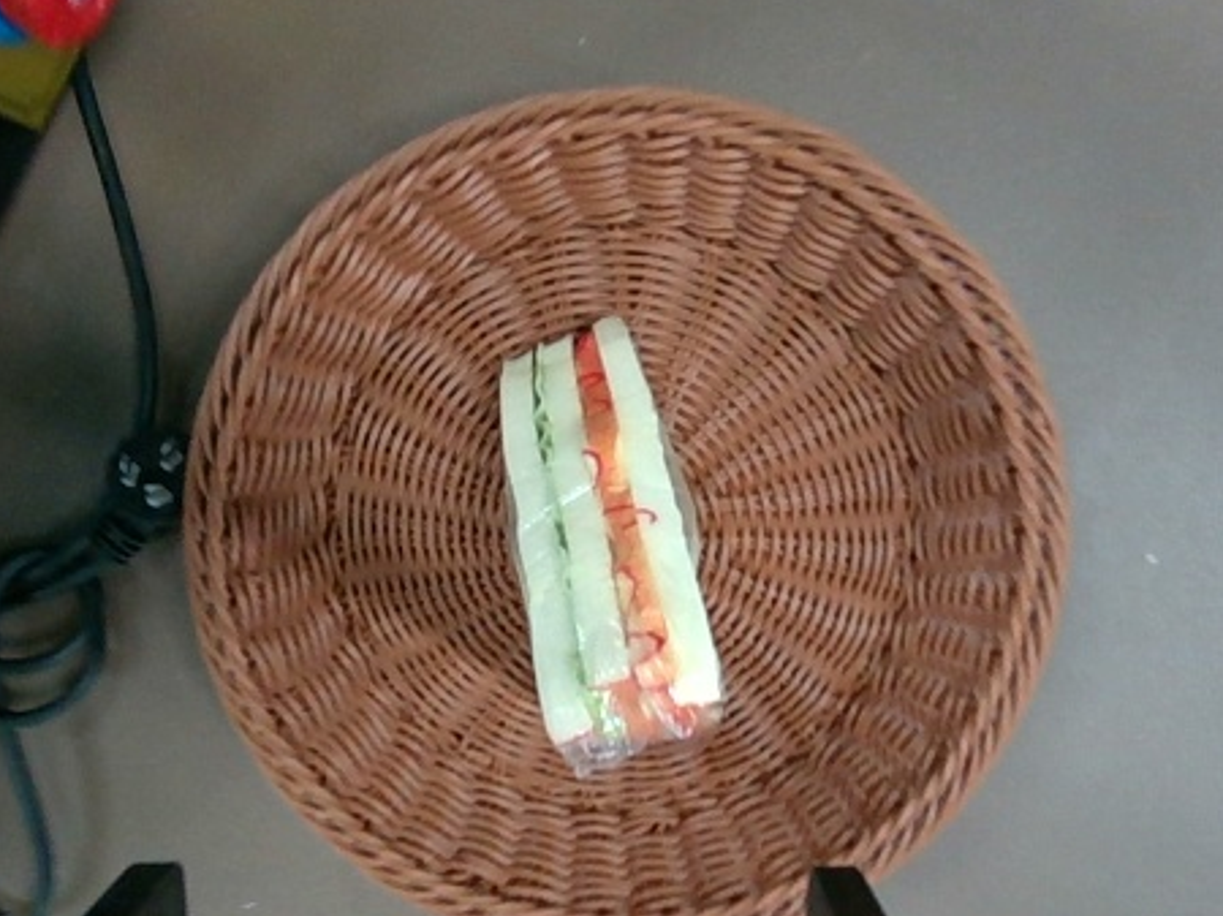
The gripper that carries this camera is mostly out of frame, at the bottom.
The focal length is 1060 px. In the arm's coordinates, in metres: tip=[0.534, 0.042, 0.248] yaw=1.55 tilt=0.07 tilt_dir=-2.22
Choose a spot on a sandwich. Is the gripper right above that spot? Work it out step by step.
Sandwich: pixel (610, 555)
Where the gripper would land: (563, 678)
Gap right in the picture ≈ 0.011 m
Gap up in the picture ≈ 0.029 m
Picture right, in the arm's axes = (cos(yaw), sin(yaw)) = (cos(1.55), sin(1.55)) = (0.021, 1.000)
Picture up, in the arm's axes = (-sin(yaw), cos(yaw)) = (-1.000, 0.021)
Move = gap right × picture right + gap up × picture up = 0.011 × (0.021, 1.000) + 0.029 × (-1.000, 0.021) = (-0.029, 0.012) m
New position = tip + move = (0.534, 0.042) + (-0.029, 0.012) = (0.505, 0.054) m
Length of the move = √((-0.029)² + 0.012²) = 0.031 m
Lined up (within 0.02 m)? 0.031 ≥ 0.02, so no
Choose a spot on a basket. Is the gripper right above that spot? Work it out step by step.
Basket: pixel (849, 422)
Where the gripper would land: (563, 678)
Gap right in the picture ≈ 0.096 m
Gap up in the picture ≈ 0.066 m
Picture right, in the arm's axes = (cos(yaw), sin(yaw)) = (cos(1.55), sin(1.55)) = (0.021, 1.000)
Picture up, in the arm's axes = (-sin(yaw), cos(yaw)) = (-1.000, 0.021)
Move = gap right × picture right + gap up × picture up = 0.096 × (0.021, 1.000) + 0.066 × (-1.000, 0.021) = (-0.064, 0.097) m
New position = tip + move = (0.534, 0.042) + (-0.064, 0.097) = (0.470, 0.139) m
Length of the move = √((-0.064)² + 0.097²) = 0.116 m
Lined up (within 0.02 m)? 0.116 ≥ 0.02, so no
